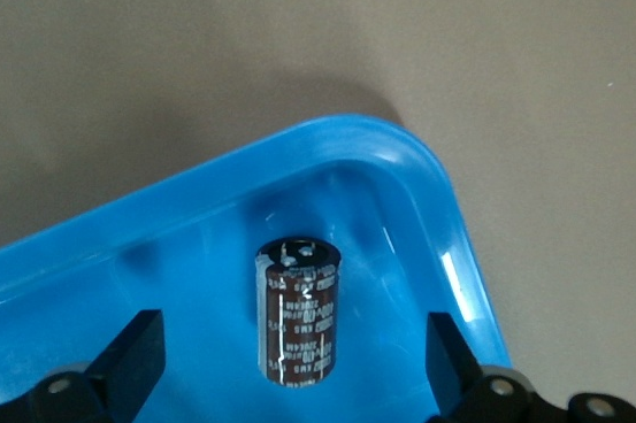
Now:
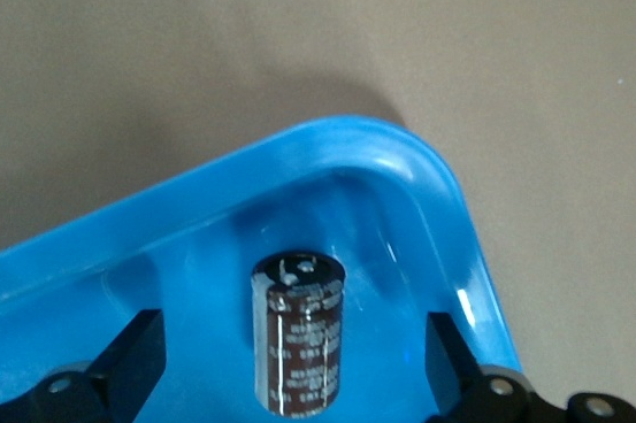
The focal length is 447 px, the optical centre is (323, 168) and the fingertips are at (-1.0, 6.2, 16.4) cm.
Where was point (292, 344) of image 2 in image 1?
[288, 319]
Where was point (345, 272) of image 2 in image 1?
[341, 257]
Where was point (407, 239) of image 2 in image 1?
[403, 228]
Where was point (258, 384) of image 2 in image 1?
[260, 354]
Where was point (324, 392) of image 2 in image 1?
[319, 365]
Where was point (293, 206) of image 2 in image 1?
[297, 195]
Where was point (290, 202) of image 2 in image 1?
[294, 192]
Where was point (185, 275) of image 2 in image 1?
[194, 257]
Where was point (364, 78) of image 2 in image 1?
[372, 78]
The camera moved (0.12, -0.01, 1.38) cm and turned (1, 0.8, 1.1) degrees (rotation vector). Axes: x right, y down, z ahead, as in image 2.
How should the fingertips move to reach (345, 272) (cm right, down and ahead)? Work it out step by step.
Match in image 1: (341, 257)
Lens distortion: small
Without the rotation = (341, 257) rotated by (-1, -0.8, -1.1) degrees = (337, 265)
Parallax in x = 337 - 345 = -8 px, too small to triangulate
Depth: about 14.8 cm
Right of the camera = (x - centre x) * depth / focal length = (345 - 323) * 14.8 / 447 = 0.7 cm
Down from the camera = (y - centre y) * depth / focal length = (272 - 168) * 14.8 / 447 = 3.4 cm
From the fingertips = (right, down, depth) - fingertips = (0.7, 3.4, 14.8) - (-1.0, 6.2, 16.4) = (1.7, -2.8, -1.6) cm
Between the fingers? no
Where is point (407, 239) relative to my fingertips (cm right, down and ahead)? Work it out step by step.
Match in image 1: (403, 228)
Lens distortion: small
Without the rotation = (403, 228) rotated by (-1, -0.8, -1.1) degrees = (398, 234)
Parallax in x = 398 - 407 = -9 px, too small to triangulate
Depth: about 14.9 cm
Right of the camera = (x - centre x) * depth / focal length = (407 - 323) * 14.9 / 447 = 2.8 cm
Down from the camera = (y - centre y) * depth / focal length = (239 - 168) * 14.9 / 447 = 2.4 cm
From the fingertips = (right, down, depth) - fingertips = (2.8, 2.4, 14.9) - (-1.0, 6.2, 16.4) = (3.8, -3.8, -1.5) cm
Between the fingers? no
